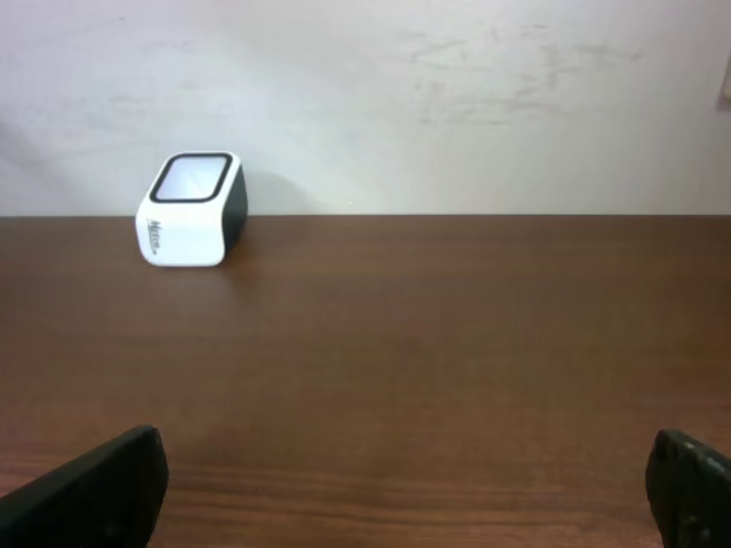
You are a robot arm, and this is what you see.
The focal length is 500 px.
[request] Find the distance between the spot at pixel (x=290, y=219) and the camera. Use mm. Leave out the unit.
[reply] 646
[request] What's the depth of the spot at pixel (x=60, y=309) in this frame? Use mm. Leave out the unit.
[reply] 483
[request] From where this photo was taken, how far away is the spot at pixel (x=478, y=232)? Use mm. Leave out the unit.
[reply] 589
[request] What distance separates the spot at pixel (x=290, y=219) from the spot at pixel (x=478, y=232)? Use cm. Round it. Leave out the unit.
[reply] 24
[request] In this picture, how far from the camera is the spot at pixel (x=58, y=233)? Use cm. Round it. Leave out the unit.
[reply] 64
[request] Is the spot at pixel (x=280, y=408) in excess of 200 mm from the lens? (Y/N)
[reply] Y.
